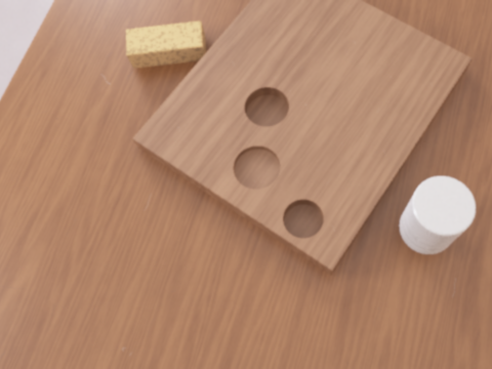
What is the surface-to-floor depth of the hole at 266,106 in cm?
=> Approximately 1.2 centimetres
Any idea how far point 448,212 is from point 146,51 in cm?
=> Approximately 26.9 centimetres
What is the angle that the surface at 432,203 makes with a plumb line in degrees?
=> Approximately 90 deg
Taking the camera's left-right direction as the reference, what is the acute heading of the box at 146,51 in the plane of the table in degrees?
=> Approximately 5 deg
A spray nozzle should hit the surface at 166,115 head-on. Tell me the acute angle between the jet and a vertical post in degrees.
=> Approximately 0 deg
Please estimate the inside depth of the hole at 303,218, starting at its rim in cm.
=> Approximately 1.2 centimetres
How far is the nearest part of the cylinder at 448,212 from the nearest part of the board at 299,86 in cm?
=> Approximately 1.9 centimetres
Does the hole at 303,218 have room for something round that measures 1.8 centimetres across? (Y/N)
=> Y
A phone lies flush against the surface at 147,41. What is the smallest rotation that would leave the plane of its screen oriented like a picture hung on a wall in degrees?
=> Approximately 90 deg
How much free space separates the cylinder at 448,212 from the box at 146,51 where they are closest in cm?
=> Approximately 20.8 centimetres
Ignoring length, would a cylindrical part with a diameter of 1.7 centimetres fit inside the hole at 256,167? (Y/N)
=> Y
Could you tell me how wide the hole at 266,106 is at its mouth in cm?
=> Approximately 3.5 centimetres
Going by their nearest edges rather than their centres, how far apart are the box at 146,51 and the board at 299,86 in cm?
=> Approximately 0.4 centimetres
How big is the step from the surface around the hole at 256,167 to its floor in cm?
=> Approximately 0.6 centimetres
